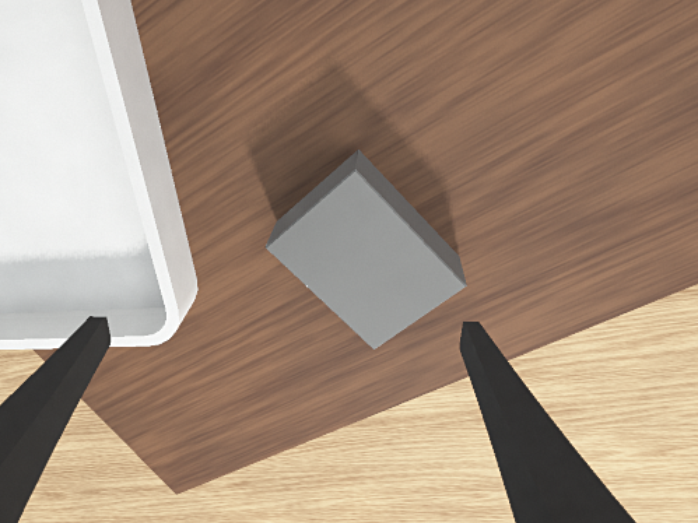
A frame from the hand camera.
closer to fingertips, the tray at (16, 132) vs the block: The block.
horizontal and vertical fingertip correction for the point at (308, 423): Right 2 mm, then down 164 mm.
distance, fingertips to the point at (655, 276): 214 mm.
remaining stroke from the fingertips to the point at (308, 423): 127 mm.
